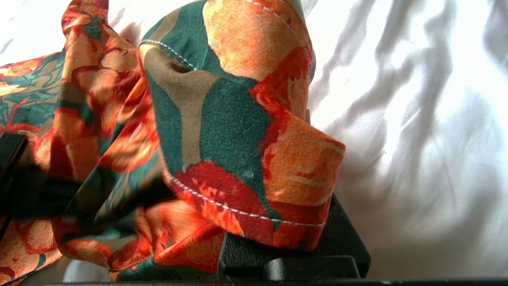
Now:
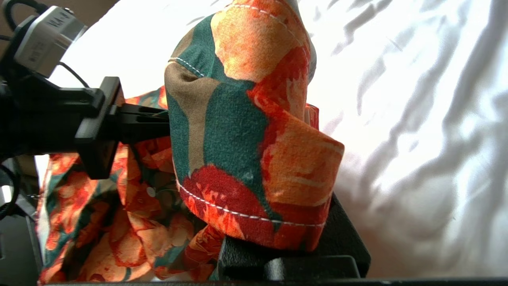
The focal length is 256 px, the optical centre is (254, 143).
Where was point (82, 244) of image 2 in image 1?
out of view
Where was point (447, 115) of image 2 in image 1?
[379, 46]
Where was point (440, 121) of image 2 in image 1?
[372, 52]
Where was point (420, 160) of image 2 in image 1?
[352, 96]
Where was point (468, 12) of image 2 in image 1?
out of view
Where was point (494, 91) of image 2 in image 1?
[424, 15]
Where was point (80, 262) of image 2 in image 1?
out of view
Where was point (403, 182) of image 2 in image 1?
[335, 122]
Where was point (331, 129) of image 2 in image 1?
hidden
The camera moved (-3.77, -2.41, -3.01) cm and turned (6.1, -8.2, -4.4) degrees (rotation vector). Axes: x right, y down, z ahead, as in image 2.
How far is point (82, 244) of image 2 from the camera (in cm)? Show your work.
Same point in image 1: out of view, so can't triangulate
Depth by eye ≈ 33.8 cm
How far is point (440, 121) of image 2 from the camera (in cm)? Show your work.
Same point in image 1: (372, 52)
Lens distortion: small
Corrected for the turn = (372, 52) rotated by (-6.1, 8.2, 4.4) degrees = (421, 87)
Parallax in y = 87 - 121 = -34 px
Pixels from centre = 87 - 143 = -56 px
Depth = (focal length × move down - pixels from centre × move ahead) / parallax = (256 × (-2.41) - (-56) × (-3.01)) / (-34) = (-616.96 - 168.56) / (-34) = -785.52 / (-34) = 23.1 cm
